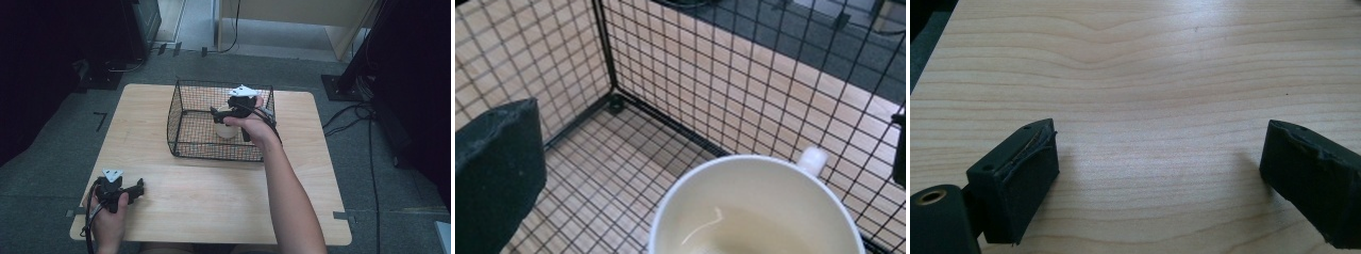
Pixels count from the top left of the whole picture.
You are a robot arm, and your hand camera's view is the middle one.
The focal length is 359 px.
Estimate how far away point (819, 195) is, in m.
0.155
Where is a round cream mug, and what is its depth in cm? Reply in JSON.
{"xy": [760, 228], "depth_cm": 20.1}
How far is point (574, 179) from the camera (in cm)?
26.3
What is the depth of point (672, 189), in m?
0.153
